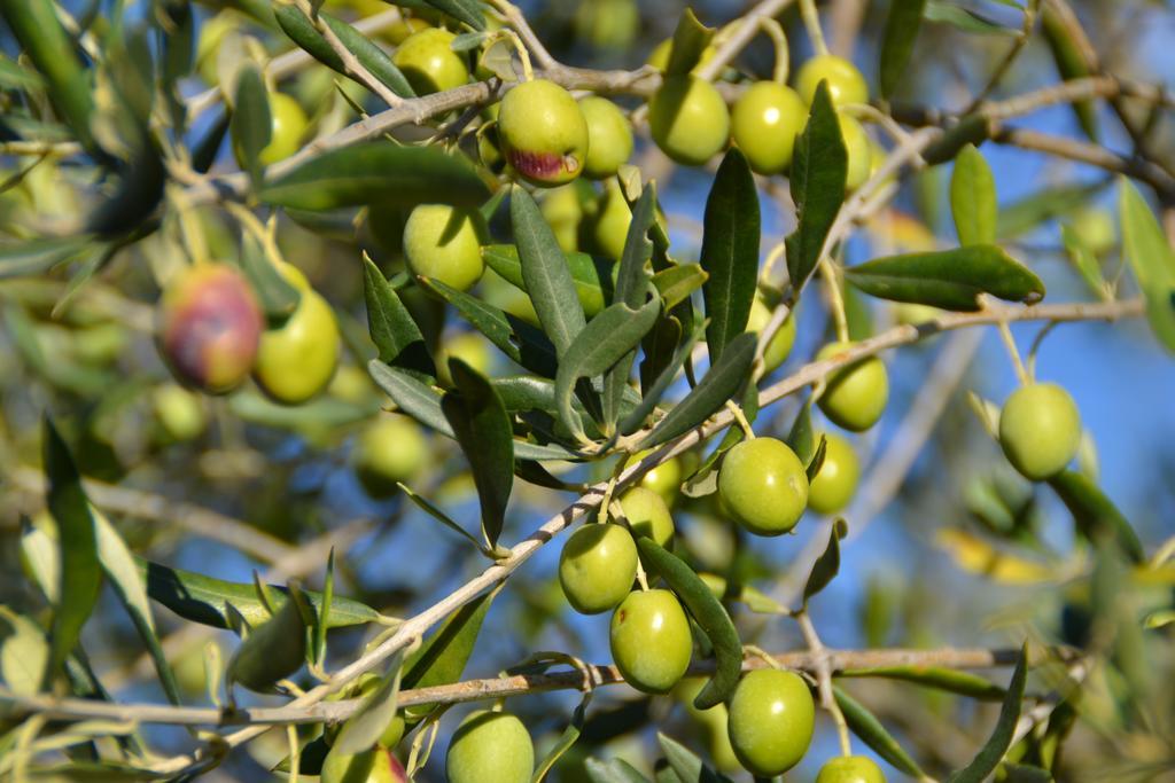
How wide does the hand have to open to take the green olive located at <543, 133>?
~1.7 centimetres
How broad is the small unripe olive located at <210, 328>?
~1.8 centimetres
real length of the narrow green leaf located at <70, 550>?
~4.7 centimetres
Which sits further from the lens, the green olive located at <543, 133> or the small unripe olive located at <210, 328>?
the green olive
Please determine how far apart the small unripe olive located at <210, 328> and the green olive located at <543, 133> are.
~8.7 centimetres
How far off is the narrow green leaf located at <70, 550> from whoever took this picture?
~31.2 centimetres
